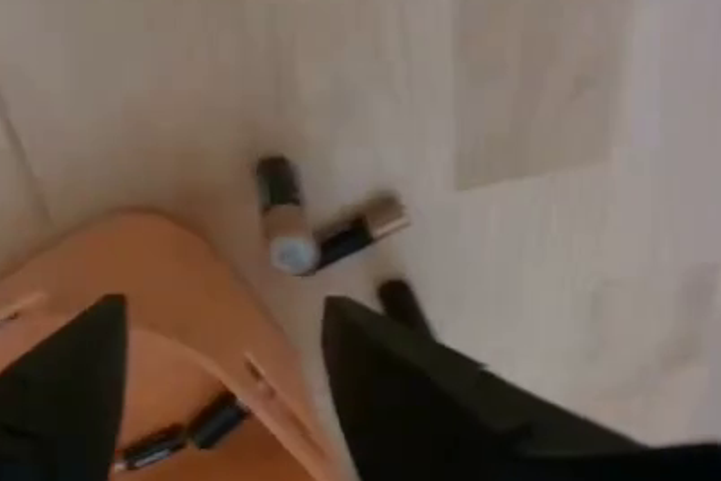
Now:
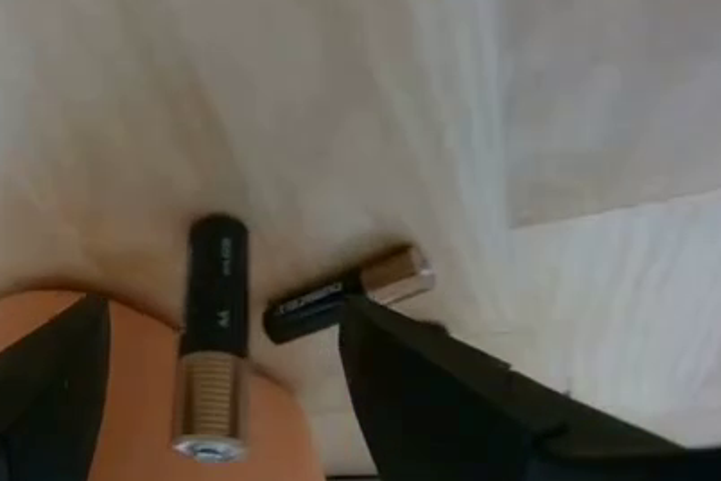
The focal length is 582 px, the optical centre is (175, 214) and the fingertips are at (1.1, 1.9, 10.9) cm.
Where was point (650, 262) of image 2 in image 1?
[540, 229]
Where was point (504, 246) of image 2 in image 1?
[452, 203]
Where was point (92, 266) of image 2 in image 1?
[174, 200]
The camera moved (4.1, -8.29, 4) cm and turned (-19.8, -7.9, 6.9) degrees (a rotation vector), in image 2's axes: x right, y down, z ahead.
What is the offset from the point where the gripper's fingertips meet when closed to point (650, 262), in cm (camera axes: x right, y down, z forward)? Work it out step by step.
Match in image 1: (540, 229)
Lens distortion: small
With the camera's turn undone = (540, 229) rotated by (19.8, 7.9, -6.9) degrees = (682, -48)
Parallax in y = -48 - 262 = -310 px
Pixels from centre = -48 - 214 = -262 px
Depth = (focal length * move down - pixels from centre * move ahead) / parallax = (582 * (-8.29) - (-262) * 4) / (-310) = (-4824.78 - (-1048)) / (-310) = -3776.78 / (-310) = 12.2 cm
Right of the camera = (x - centre x) * depth / focal length = (650 - 175) * 12.2 / 582 = 10.0 cm
Down from the camera = (y - centre y) * depth / focal length = (262 - 214) * 12.2 / 582 = 1.0 cm
From the fingertips = (right, down, depth) - fingertips = (10.0, 1.0, 12.2) - (1.1, 1.9, 10.9) = (8.9, -0.9, 1.3) cm
Between the fingers? no
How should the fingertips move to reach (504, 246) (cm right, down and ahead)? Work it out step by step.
Match in image 1: (452, 203)
Lens distortion: small
With the camera's turn undone = (452, 203) rotated by (19.8, 7.9, -6.9) degrees = (571, -64)
Parallax in y = -64 - 246 = -310 px
Pixels from centre = -64 - 214 = -278 px
Depth = (focal length * move down - pixels from centre * move ahead) / parallax = (582 * (-8.29) - (-278) * 4) / (-310) = (-4824.78 - (-1112)) / (-310) = -3712.78 / (-310) = 12.0 cm
Right of the camera = (x - centre x) * depth / focal length = (504 - 175) * 12.0 / 582 = 6.8 cm
Down from the camera = (y - centre y) * depth / focal length = (246 - 214) * 12.0 / 582 = 0.7 cm
From the fingertips = (right, down, depth) - fingertips = (6.8, 0.7, 12.0) - (1.1, 1.9, 10.9) = (5.7, -1.2, 1.1) cm
Between the fingers? no
